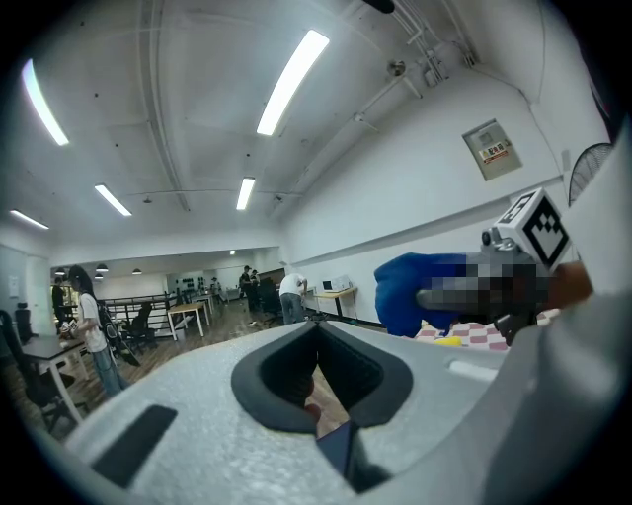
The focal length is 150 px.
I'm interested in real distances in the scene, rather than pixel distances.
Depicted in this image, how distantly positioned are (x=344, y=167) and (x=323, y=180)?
59.8 cm

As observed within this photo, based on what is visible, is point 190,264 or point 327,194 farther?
point 190,264

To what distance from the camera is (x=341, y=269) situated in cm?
293.0

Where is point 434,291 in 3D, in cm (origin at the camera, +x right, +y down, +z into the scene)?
(12.5, 4.5, 13.0)

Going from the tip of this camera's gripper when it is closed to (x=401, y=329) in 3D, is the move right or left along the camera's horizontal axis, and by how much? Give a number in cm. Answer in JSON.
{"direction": "right", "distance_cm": 9.4}

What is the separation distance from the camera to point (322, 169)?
2725 millimetres

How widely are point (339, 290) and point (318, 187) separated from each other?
212.8 centimetres

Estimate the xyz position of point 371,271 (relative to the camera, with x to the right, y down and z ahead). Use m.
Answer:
(0.905, 0.375, 2.342)

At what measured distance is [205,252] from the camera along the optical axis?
3.494 m

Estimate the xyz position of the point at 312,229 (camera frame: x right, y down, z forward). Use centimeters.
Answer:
(-9.2, -45.2, 338.5)

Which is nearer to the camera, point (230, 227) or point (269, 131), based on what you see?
point (269, 131)

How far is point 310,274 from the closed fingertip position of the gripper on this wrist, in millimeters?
3841

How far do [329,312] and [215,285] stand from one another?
4717 mm

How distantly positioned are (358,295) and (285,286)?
1324 millimetres

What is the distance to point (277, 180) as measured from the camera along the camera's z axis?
10.497 feet

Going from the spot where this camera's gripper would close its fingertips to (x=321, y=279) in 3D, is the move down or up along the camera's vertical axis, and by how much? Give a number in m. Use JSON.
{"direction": "down", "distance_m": 0.684}

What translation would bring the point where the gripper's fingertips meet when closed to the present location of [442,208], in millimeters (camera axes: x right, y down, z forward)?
(1363, -493, 1194)

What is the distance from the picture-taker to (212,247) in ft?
11.835

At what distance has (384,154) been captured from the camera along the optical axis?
5.783 ft

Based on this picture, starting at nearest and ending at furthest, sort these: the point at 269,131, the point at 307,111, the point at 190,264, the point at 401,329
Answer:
the point at 401,329 → the point at 269,131 → the point at 307,111 → the point at 190,264

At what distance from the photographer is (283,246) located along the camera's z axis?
4778 millimetres

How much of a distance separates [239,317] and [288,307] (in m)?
2.880

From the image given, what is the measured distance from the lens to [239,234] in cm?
408.5

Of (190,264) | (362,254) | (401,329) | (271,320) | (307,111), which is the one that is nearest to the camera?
(401,329)

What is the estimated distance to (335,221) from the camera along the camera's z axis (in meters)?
2.751

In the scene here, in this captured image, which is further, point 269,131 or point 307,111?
point 307,111

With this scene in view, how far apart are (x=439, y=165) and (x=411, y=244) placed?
1.024 m
